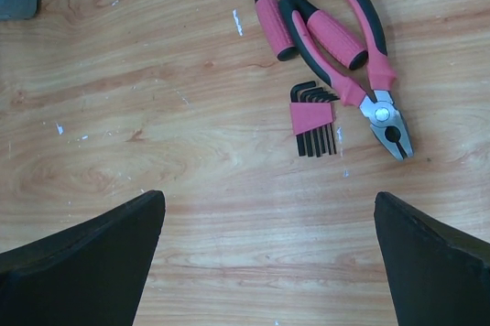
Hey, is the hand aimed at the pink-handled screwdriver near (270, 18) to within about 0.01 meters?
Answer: no
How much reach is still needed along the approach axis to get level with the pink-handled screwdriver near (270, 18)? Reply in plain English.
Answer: About 0.195 meters along the axis.
